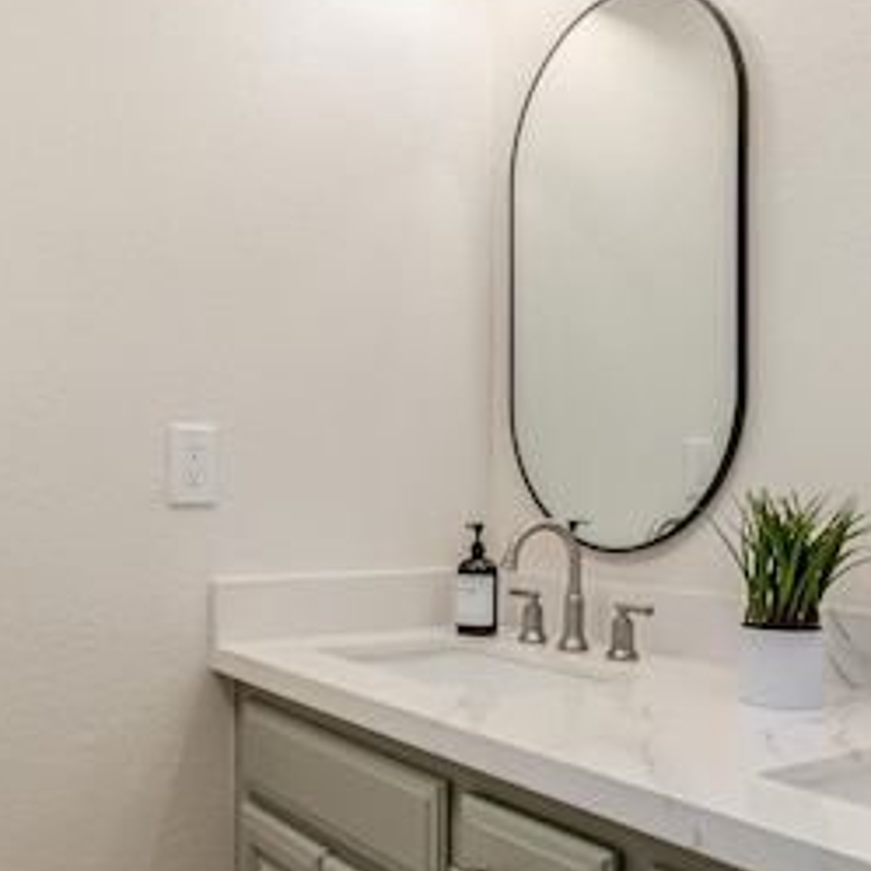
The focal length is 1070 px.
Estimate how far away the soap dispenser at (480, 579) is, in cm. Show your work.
Edges: (478, 522), (476, 636)
Actual span ≈ 19.7 cm
Span in pixels = √((478 - 476)² + (636 - 522)²) = 114 px
Depth = focal length · actual span / span in pixels = 1070 · 19.7 / 114 = 184.9 cm
